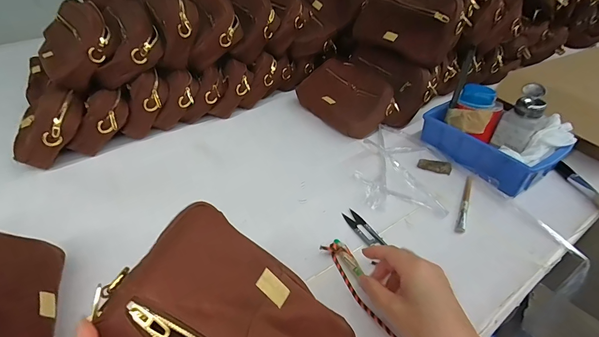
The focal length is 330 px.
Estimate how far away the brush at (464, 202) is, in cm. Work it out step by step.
Opposite edges: (469, 176), (459, 233)
Physical span parallel to the image plane ≈ 8.6 cm
Apparent span = √((469 − 459)² + (233 − 176)²) = 58 px
Depth = focal length × physical span ÷ apparent span = 330 × 8.6 ÷ 58 = 48.9 cm
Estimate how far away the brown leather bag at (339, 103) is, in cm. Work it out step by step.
Opposite edges: (313, 71), (382, 121)
Physical span parallel to the image plane ≈ 17.1 cm
Apparent span = √((382 − 313)² + (121 − 71)²) = 85 px
Depth = focal length × physical span ÷ apparent span = 330 × 17.1 ÷ 85 = 66.4 cm
